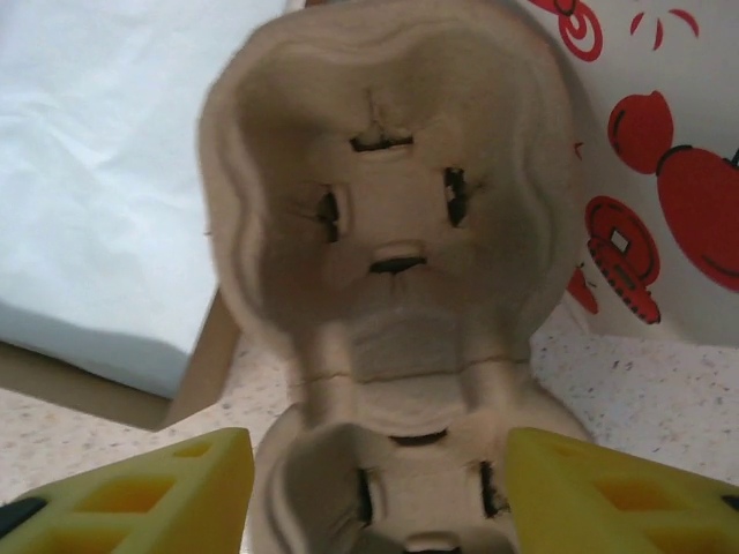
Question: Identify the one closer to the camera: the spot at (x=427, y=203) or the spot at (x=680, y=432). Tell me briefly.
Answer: The spot at (x=427, y=203), I think.

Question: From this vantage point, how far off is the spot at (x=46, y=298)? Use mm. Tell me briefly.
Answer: Around 213 mm.

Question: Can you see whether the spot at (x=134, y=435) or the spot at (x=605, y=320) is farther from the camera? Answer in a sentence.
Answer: The spot at (x=134, y=435) lies farther out.

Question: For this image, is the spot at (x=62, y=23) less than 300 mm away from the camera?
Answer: yep

